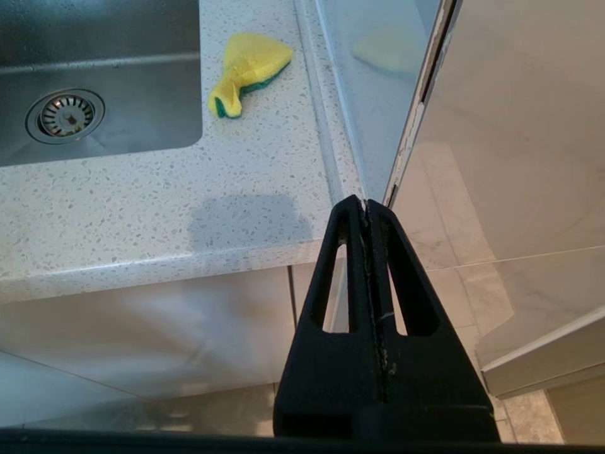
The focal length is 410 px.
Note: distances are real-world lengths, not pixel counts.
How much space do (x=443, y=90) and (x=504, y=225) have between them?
14.6 centimetres

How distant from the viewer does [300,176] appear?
0.330 m

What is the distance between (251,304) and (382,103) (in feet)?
0.907

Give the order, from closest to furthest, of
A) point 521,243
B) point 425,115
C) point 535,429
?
point 425,115 < point 521,243 < point 535,429

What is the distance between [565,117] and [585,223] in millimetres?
136

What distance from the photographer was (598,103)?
171 millimetres

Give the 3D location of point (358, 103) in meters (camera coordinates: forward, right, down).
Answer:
(0.264, 0.037, -0.081)

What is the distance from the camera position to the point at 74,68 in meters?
0.694

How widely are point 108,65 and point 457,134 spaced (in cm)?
68.5

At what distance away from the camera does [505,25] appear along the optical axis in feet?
0.444

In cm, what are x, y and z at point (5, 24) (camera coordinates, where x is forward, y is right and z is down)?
(63.3, -44.5, -30.4)

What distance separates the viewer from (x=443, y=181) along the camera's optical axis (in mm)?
214

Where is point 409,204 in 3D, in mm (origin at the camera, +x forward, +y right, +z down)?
(230, 61, -13)

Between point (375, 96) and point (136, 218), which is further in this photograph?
point (136, 218)

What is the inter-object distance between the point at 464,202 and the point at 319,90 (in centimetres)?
15.6

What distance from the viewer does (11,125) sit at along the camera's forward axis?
63.6 cm

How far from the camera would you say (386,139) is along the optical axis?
0.699 feet

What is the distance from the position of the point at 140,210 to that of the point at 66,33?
0.513m

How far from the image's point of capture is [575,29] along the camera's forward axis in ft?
0.451

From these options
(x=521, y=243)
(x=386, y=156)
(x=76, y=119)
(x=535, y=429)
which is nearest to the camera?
(x=386, y=156)

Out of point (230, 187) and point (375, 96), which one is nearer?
point (375, 96)

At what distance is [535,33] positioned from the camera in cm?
13.8

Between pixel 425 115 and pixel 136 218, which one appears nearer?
pixel 425 115
